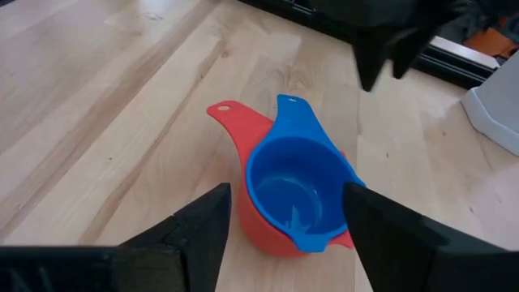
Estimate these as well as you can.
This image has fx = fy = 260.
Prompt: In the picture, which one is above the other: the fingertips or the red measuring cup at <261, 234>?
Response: The fingertips.

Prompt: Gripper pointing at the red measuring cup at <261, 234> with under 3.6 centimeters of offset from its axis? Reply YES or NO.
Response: NO.

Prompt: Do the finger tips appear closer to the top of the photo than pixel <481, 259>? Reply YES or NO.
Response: YES.

